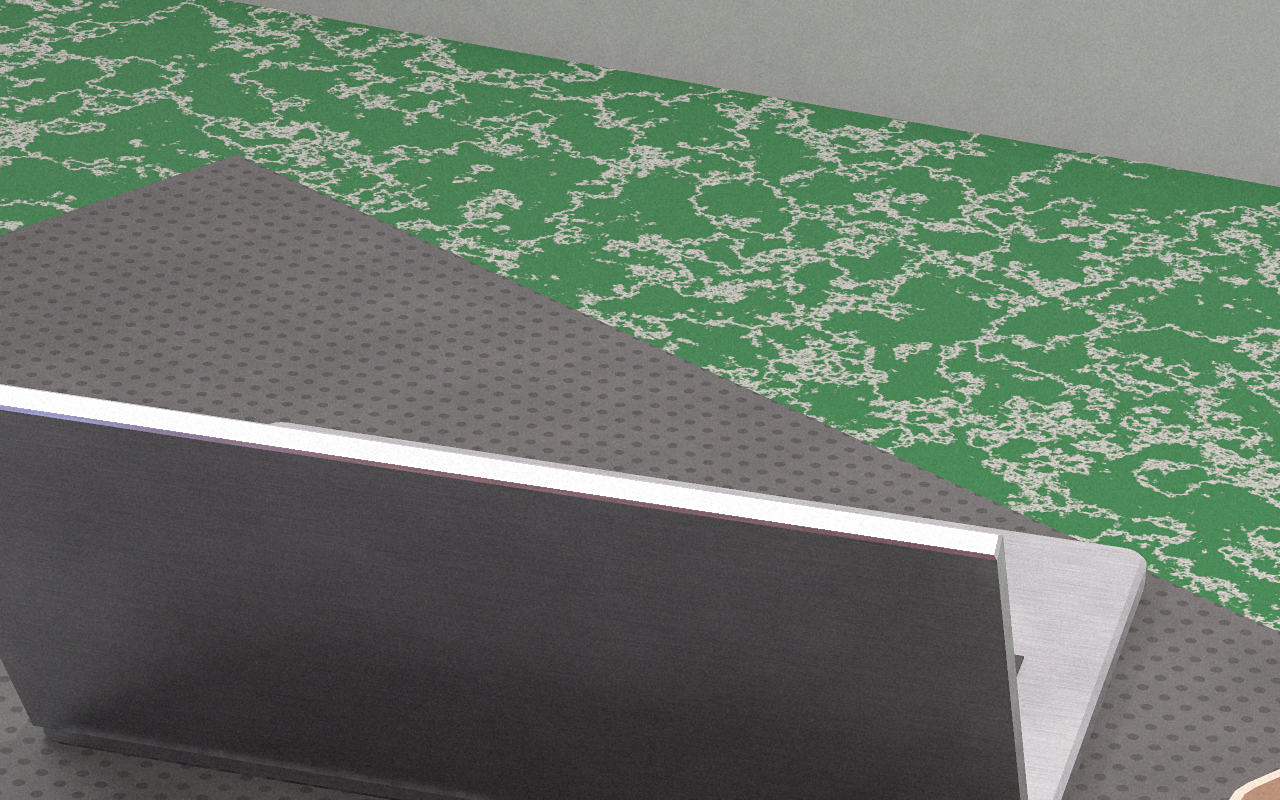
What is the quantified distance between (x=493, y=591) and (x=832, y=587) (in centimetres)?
10.5

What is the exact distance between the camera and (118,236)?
1.74 meters

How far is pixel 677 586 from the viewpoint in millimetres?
1211

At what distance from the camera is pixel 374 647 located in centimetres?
128.7

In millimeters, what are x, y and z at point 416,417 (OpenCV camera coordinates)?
(-81, 6, 1605)

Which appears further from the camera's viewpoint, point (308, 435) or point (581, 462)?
point (581, 462)

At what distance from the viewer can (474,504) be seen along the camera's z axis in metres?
1.20

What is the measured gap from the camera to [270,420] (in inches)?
62.99

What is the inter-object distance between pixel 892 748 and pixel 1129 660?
0.715ft

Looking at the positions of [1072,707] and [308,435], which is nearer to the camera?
[308,435]

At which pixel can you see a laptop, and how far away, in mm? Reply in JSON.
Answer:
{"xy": [527, 621], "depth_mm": 1250}

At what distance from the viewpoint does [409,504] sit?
120.9 centimetres

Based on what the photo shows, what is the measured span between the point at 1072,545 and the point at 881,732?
10.48 inches

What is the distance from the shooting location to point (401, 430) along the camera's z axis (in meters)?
1.60

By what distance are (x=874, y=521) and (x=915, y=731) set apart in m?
0.10

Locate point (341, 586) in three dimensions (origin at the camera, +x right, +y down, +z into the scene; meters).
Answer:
(-0.085, 0.053, 1.260)

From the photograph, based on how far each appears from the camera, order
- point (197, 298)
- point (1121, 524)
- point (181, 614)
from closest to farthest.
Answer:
point (181, 614)
point (197, 298)
point (1121, 524)

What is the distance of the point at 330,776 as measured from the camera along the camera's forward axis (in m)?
1.37
